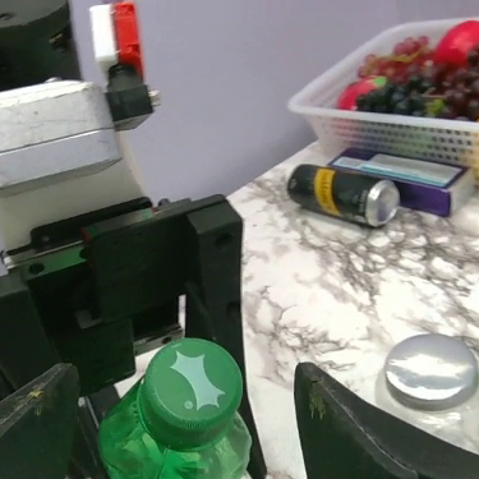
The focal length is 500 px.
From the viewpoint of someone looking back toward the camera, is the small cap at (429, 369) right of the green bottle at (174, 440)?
no
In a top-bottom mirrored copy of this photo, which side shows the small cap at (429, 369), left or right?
right
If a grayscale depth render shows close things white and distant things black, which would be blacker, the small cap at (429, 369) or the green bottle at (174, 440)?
the small cap
